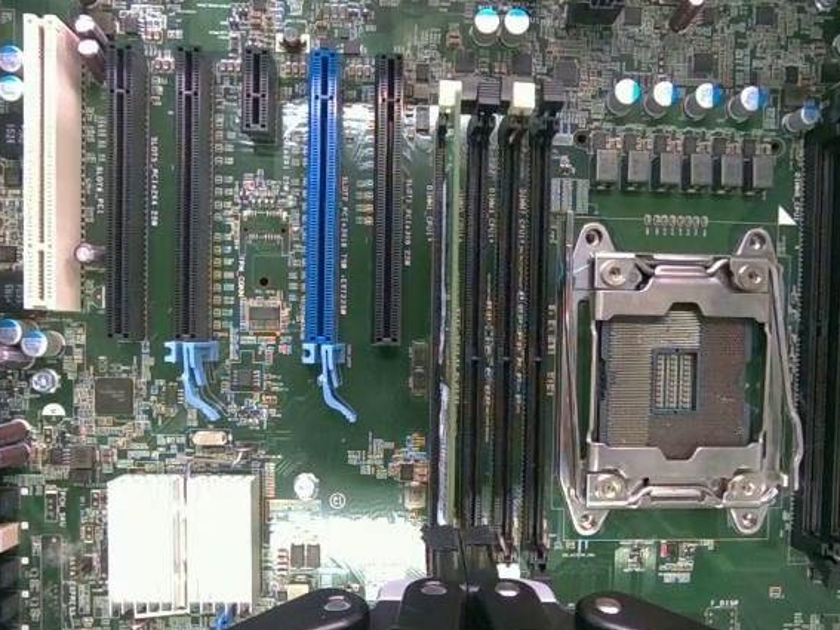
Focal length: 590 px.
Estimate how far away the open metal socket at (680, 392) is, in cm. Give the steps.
Actual size ≈ 8.4 cm
Opposite edges: (680, 254), (680, 507)
Size in the image = 507 - 254 = 253 px
Depth = focal length · actual size / size in the image = 590 · 8.4 / 253 = 19.6 cm
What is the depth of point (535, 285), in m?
0.191
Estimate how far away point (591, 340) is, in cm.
19.1
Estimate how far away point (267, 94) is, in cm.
17.9
